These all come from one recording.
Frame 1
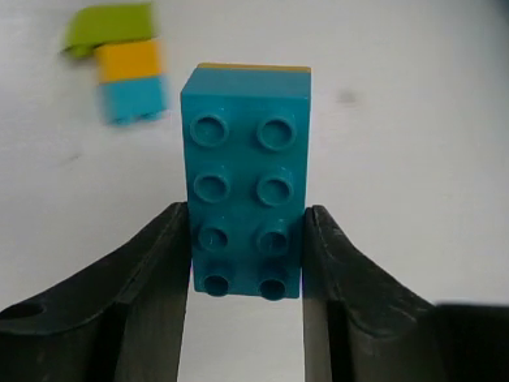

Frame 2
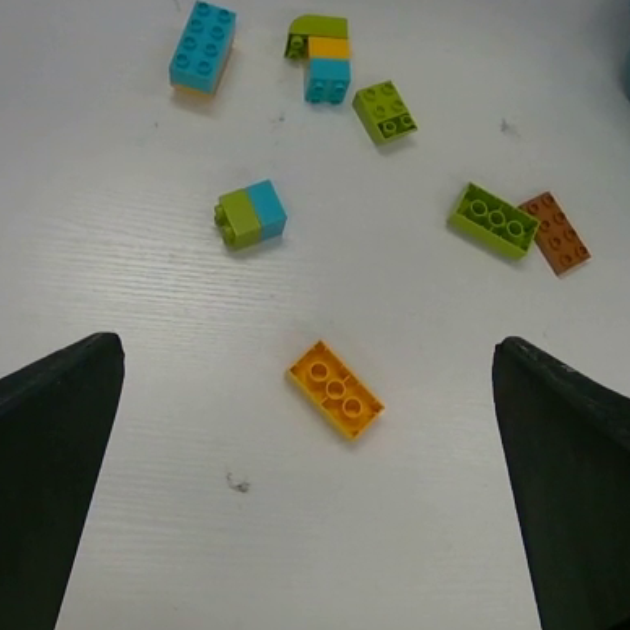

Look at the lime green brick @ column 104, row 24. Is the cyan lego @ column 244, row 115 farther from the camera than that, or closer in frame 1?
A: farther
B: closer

B

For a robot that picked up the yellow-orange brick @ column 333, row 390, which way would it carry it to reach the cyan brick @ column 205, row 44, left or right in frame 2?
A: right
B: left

B

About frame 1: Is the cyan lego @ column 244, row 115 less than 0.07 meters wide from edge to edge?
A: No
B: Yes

B

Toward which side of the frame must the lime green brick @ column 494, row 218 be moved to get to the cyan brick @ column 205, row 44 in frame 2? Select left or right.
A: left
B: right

A

